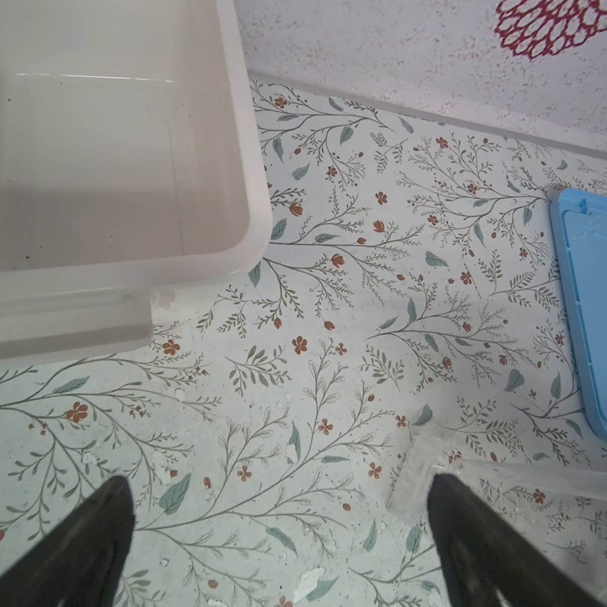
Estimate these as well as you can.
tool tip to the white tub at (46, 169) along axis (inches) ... 12
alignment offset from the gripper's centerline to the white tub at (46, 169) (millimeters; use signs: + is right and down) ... -239, -44
